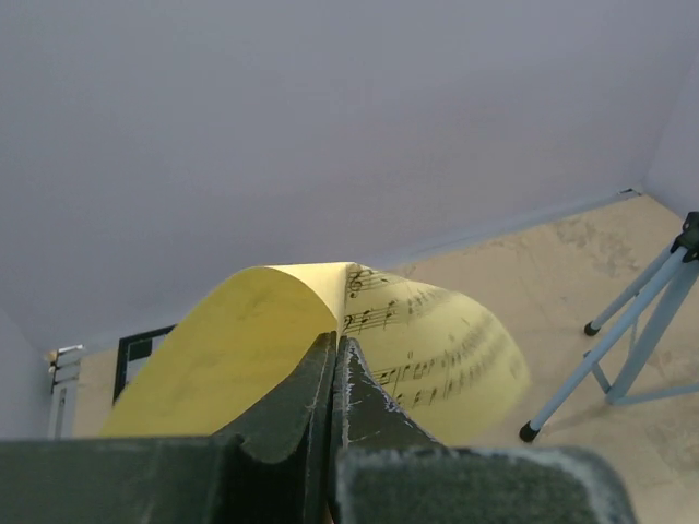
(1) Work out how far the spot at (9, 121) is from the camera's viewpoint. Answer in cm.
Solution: 55.3 centimeters
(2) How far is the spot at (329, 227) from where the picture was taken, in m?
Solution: 0.784 meters
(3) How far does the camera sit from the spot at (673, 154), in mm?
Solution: 906 millimeters
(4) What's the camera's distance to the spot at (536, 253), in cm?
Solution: 84.6 centimeters
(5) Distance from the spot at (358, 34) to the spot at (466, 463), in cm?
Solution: 66.1 centimeters
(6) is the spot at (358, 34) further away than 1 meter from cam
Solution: No
